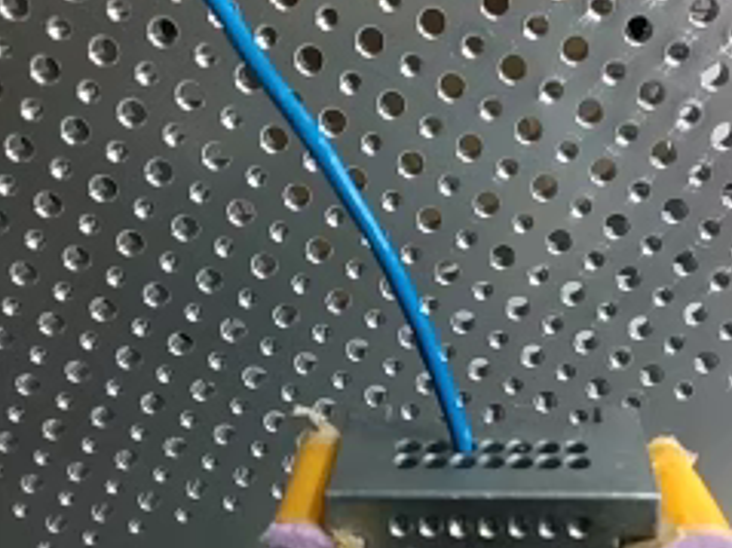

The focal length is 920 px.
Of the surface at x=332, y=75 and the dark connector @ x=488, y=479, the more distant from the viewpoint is the surface at x=332, y=75.
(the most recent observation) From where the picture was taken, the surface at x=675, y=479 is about 11.7 cm away.
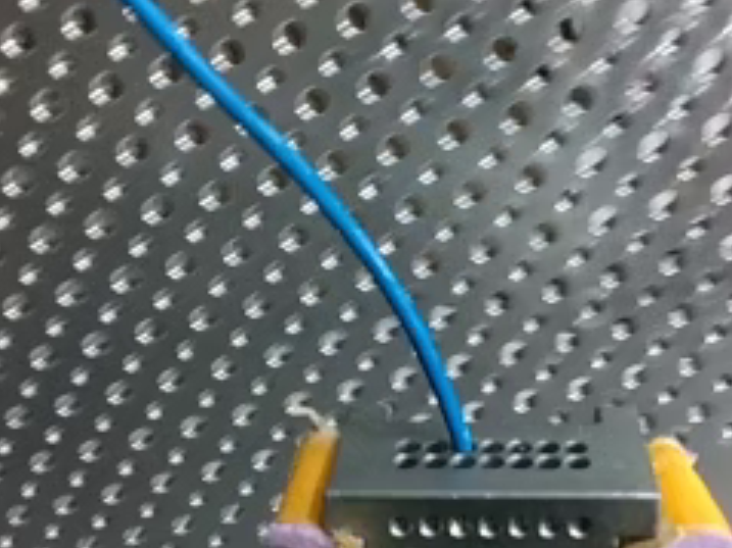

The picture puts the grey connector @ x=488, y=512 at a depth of 10.7 cm.
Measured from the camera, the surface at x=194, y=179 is 30.9 cm away.
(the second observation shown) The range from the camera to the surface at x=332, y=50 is 28.7 cm.
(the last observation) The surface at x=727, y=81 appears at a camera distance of 27.4 cm.
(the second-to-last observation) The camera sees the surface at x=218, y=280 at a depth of 33.5 cm.
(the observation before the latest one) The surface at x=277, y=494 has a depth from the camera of 36.6 cm.
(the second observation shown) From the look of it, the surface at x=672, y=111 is 28.0 cm from the camera.
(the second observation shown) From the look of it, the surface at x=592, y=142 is 28.7 cm from the camera.
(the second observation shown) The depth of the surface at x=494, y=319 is 31.4 cm.
